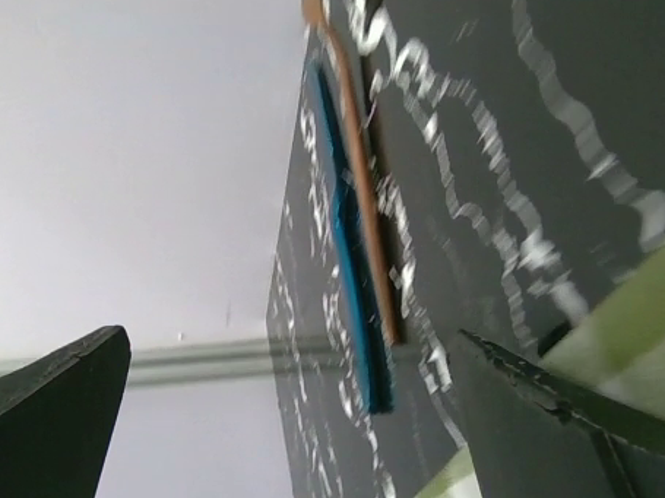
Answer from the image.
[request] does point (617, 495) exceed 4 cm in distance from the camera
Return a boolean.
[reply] True
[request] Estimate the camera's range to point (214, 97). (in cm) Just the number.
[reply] 37.6
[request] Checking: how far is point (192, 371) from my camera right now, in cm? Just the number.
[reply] 58.5
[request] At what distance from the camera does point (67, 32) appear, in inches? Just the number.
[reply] 12.6
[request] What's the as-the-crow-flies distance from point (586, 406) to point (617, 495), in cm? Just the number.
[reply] 2.1
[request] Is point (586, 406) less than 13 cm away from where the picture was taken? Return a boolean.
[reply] True
